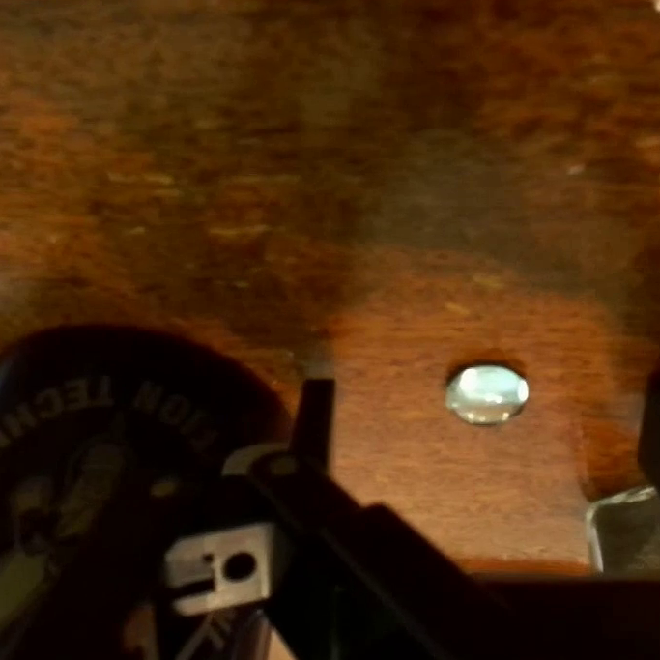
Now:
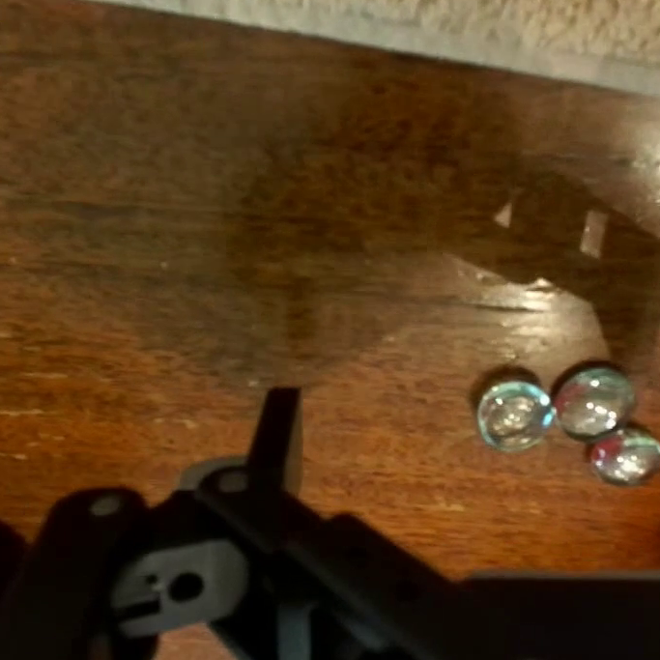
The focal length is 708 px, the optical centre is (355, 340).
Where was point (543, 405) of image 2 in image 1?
out of view
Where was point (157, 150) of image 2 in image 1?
out of view
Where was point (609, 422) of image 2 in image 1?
out of view
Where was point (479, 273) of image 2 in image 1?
out of view
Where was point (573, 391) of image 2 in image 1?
out of view
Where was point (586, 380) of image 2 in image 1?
out of view
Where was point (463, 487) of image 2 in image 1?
out of view
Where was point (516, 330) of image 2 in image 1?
out of view
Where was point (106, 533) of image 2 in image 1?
on the gripper
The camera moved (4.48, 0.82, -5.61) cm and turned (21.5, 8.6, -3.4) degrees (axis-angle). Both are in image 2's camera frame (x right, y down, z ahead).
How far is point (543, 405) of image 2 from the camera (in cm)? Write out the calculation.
Same point in image 1: out of view, so can't triangulate
Estimated depth ≈ 17.7 cm
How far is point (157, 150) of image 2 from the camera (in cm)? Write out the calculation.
Same point in image 1: out of view, so can't triangulate
Estimated depth ≈ 15.3 cm
